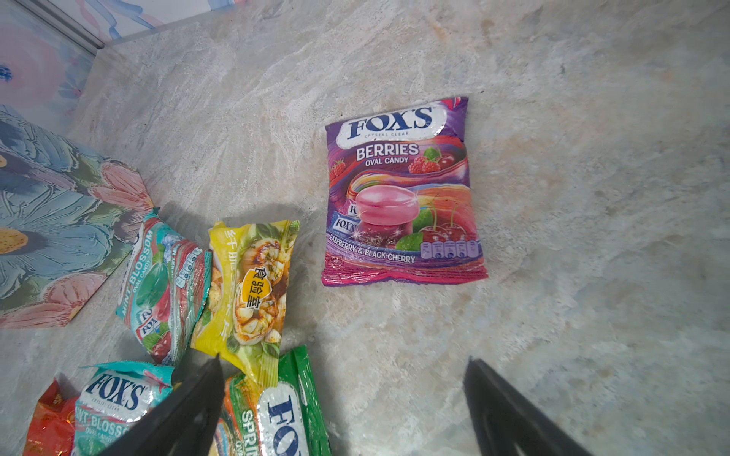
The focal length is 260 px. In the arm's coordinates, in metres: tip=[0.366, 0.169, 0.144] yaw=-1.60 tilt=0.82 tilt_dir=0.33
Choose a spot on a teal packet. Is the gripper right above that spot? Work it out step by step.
Teal packet: pixel (127, 387)
Spot straight below the gripper: (398, 338)
Error right in the picture ≈ -0.272 m
Error up in the picture ≈ -0.049 m
Picture right, in the arm's axes = (cos(yaw), sin(yaw)) = (cos(-1.60), sin(-1.60)) = (-0.029, -1.000)
Picture up, in the arm's axes = (-sin(yaw), cos(yaw)) = (1.000, -0.029)
Move = error right · picture right + error up · picture up = -0.272 · (-0.029, -1.000) + (-0.049) · (1.000, -0.029) = (-0.041, 0.273) m
New position = tip + move = (0.366, 0.169) + (-0.041, 0.273) = (0.325, 0.442) m
Length of the move = √((-0.041)² + 0.273²) = 0.276 m
Lined up (within 0.02 m)? 0.276 ≥ 0.02, so no
